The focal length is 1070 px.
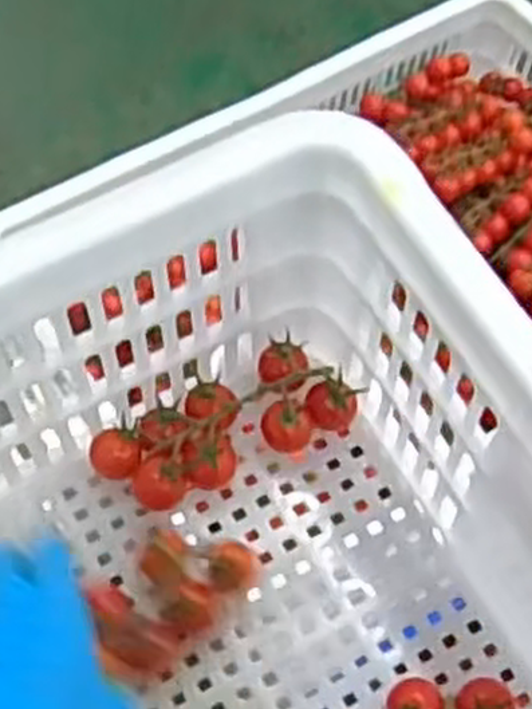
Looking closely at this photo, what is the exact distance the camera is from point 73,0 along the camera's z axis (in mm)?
2108

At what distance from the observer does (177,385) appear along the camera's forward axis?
0.513 m

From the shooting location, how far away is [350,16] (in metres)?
2.119

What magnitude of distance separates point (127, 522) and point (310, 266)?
15.0 cm

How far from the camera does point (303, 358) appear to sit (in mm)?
520

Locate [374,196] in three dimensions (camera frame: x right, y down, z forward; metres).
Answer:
(0.041, -0.060, 0.416)

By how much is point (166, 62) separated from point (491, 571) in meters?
1.760

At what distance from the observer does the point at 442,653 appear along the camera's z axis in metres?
0.478

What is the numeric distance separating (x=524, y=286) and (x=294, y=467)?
0.509m

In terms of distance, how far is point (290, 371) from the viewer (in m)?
0.518

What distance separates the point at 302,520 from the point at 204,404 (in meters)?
0.073

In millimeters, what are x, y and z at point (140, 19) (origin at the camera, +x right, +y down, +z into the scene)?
(-245, -647, 2106)

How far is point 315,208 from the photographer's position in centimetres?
45.2

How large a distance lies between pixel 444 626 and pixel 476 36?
0.813 meters

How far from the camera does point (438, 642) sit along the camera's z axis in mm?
479

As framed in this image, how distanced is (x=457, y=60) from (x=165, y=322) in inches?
29.36

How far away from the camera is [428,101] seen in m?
1.106

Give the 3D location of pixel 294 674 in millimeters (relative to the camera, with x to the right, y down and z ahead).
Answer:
(13, 144, 472)
